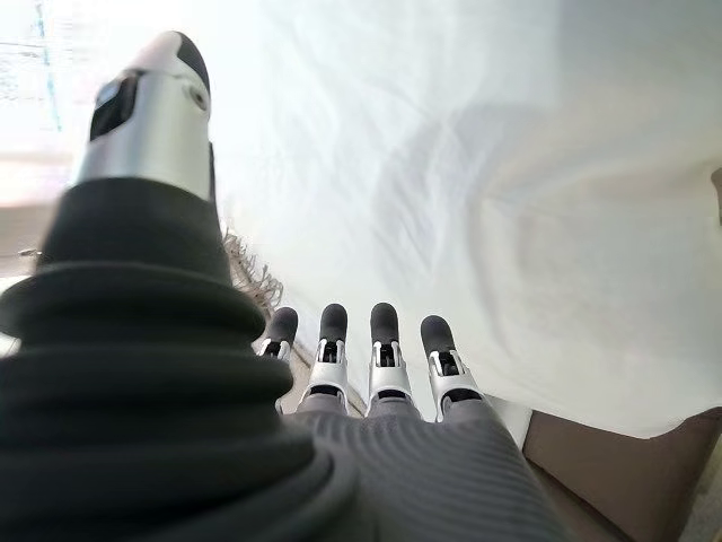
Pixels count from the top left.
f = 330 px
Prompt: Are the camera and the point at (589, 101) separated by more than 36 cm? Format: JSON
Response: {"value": false}

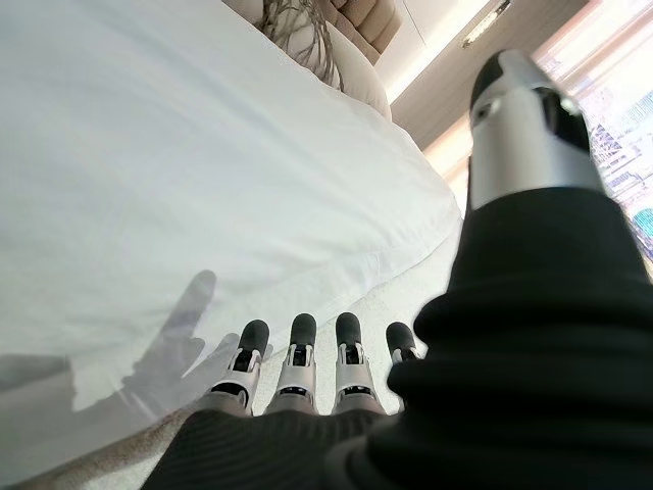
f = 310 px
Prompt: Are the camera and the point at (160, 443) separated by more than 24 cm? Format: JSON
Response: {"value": false}

